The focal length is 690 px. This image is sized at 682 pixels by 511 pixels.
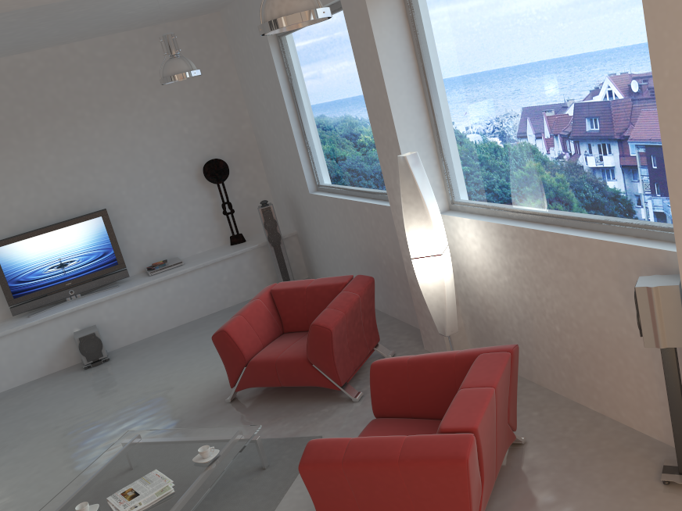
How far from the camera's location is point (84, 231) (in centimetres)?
821

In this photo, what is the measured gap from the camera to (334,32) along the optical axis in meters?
6.28

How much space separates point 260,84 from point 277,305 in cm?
322

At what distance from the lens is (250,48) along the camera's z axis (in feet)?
26.6

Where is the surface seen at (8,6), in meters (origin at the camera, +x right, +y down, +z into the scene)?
(-2.03, -1.52, 4.24)

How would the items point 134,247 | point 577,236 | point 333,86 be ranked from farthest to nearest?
point 134,247 → point 333,86 → point 577,236

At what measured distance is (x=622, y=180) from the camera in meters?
3.72

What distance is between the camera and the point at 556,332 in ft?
14.8

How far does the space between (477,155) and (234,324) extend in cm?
243

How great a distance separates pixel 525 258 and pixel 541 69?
4.04 feet

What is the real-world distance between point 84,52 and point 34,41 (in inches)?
35.8

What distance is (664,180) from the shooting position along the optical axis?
11.4 ft

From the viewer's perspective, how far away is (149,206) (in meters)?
8.70

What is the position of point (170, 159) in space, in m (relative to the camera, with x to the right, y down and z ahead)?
(-2.14, -1.20, 8.72)

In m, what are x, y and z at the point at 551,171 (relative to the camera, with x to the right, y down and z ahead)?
(1.29, -0.51, 4.22)

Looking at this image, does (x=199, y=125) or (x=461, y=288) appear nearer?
(x=461, y=288)

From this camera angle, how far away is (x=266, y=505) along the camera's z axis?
4350mm

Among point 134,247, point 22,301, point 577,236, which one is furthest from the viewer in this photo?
point 134,247

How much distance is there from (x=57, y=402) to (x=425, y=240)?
14.3 feet

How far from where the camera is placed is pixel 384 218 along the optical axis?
249 inches

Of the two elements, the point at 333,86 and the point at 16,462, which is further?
the point at 333,86

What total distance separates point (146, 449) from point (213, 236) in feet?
14.9

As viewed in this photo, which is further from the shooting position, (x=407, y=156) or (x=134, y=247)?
(x=134, y=247)
